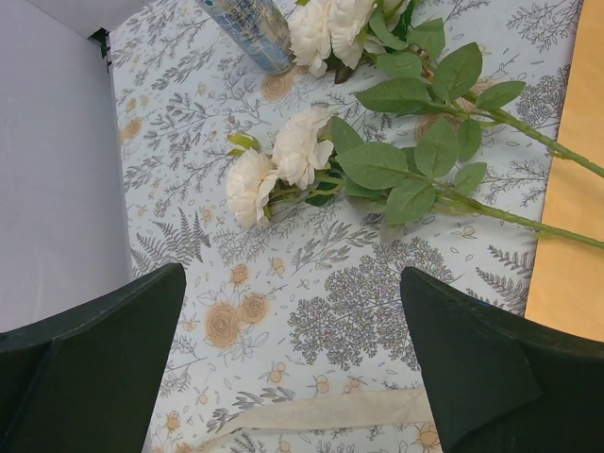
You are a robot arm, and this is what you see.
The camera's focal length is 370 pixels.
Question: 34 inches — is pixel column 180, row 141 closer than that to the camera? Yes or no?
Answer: yes

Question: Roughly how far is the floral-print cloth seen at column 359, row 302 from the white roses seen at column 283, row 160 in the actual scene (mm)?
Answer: 139 millimeters

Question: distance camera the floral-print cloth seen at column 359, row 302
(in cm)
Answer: 32.4 centimeters

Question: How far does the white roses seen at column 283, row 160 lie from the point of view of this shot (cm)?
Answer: 31.6 centimeters

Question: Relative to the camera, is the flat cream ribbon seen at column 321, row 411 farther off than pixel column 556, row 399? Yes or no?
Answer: yes

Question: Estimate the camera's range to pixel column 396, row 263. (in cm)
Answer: 31.5 centimeters

